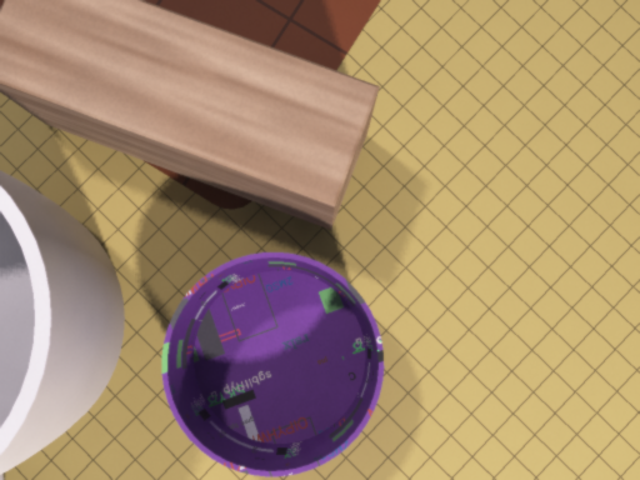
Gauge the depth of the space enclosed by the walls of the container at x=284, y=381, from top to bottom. 1.6 in
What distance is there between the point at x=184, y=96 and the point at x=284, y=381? 4.1 in
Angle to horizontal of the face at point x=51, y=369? 90°
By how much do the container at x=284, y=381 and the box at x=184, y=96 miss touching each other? 0.6 in
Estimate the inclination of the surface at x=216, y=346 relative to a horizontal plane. 0°
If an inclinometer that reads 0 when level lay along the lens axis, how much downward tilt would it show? 85°
